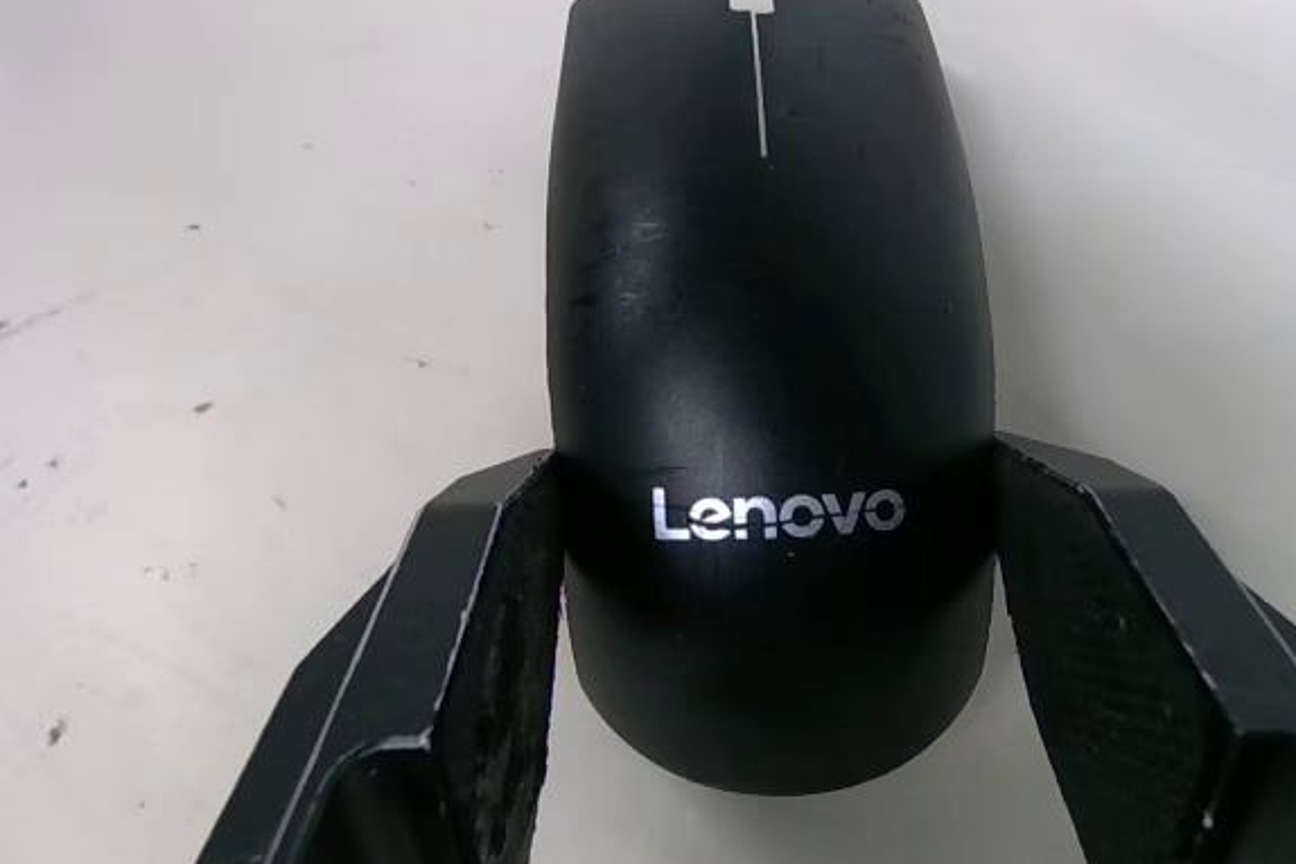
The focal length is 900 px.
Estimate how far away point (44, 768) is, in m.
0.117
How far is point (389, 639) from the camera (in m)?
0.062
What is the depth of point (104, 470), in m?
0.138
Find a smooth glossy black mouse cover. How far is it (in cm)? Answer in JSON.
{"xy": [768, 319], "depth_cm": 9.2}
